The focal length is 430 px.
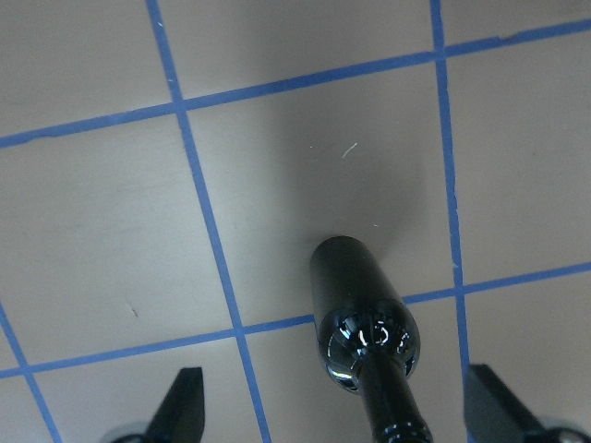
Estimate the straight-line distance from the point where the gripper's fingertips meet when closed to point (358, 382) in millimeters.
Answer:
120

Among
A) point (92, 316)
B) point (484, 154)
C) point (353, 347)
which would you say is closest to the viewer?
point (353, 347)

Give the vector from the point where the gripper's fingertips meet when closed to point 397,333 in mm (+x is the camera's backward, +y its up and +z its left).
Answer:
(-126, -17, -54)

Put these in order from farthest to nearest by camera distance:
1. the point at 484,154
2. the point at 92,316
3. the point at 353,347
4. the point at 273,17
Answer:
1. the point at 92,316
2. the point at 484,154
3. the point at 273,17
4. the point at 353,347

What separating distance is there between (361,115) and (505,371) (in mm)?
335

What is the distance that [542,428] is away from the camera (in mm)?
112

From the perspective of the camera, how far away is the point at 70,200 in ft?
1.359

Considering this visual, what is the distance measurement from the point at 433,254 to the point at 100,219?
0.338 m

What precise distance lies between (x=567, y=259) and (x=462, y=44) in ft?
0.819

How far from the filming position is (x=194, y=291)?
1.464 ft

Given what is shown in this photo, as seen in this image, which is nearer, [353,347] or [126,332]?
[353,347]

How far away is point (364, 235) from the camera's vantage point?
435mm

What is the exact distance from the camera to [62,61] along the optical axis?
1.236ft

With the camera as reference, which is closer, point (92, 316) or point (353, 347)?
point (353, 347)

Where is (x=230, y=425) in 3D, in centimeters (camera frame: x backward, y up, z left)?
(-49.8, -23.9, 8.1)

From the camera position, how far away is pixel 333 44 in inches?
14.94

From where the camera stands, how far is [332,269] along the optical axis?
36.2cm

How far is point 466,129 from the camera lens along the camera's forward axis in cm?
40.5

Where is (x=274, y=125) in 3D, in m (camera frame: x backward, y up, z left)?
(-0.399, 0.089, 0.023)

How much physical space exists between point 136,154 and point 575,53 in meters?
0.416

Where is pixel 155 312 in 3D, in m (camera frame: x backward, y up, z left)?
(-0.452, -0.097, 0.152)

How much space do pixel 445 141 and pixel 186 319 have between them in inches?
12.64

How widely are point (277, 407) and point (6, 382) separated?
0.303 m

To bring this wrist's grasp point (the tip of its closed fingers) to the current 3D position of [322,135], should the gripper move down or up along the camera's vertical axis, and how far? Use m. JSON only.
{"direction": "up", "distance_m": 0.139}

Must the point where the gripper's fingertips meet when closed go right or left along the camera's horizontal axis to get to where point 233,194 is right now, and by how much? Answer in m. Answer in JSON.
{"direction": "left", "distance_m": 0.077}

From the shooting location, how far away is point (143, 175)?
16.12 inches

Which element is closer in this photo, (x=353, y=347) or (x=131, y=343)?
(x=353, y=347)
